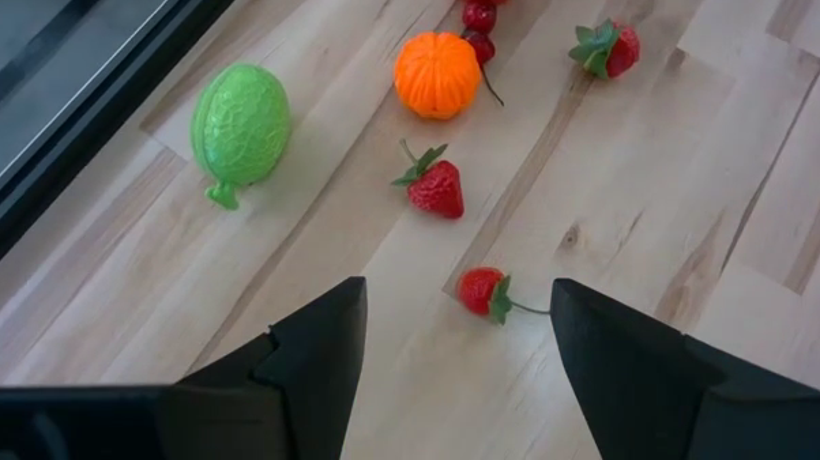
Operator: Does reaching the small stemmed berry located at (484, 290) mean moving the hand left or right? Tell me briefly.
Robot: right
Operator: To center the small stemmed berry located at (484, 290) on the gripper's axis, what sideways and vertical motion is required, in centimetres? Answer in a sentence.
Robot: You'd move 2.4 cm to the right and 6.2 cm down.
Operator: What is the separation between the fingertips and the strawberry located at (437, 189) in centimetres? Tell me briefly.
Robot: About 13.9 cm from the strawberry located at (437, 189).
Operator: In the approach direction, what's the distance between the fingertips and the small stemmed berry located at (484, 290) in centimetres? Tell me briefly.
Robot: 11.4 cm or so.
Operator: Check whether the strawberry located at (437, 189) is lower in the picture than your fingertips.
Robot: No.
